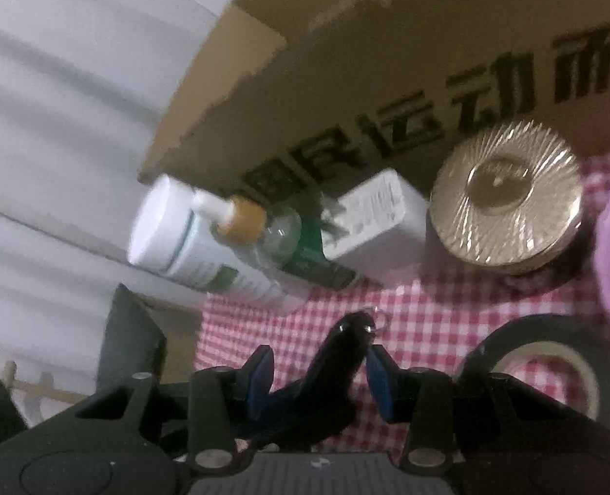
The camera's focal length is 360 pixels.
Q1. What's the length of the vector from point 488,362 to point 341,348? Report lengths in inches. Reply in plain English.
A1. The distance from point 488,362 to point 341,348 is 2.2 in.

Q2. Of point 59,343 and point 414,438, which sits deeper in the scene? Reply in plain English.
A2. Ranking point 59,343 and point 414,438 by depth, the farther comes out as point 59,343.

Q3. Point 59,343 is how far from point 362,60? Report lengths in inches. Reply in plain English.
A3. Measured in 3D, the distance from point 362,60 to point 59,343 is 43.6 in.

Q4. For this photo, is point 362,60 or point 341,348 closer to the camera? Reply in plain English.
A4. Of point 362,60 and point 341,348, the camera is closer to point 362,60.

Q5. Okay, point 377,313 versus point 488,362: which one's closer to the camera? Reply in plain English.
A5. Out of point 377,313 and point 488,362, closest to the camera is point 488,362.

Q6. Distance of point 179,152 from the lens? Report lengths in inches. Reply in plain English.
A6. Along the camera's viewing axis, point 179,152 is 6.6 in out.

